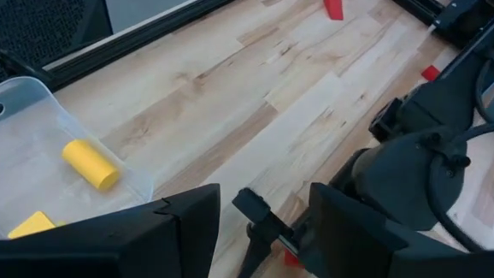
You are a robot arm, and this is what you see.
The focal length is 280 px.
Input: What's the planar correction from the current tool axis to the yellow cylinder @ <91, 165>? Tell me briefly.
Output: Move 17.7 centimetres left and 6.9 centimetres down.
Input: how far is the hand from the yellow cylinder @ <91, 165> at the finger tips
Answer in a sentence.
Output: The separation between the fingertips and the yellow cylinder @ <91, 165> measures 26.7 centimetres.
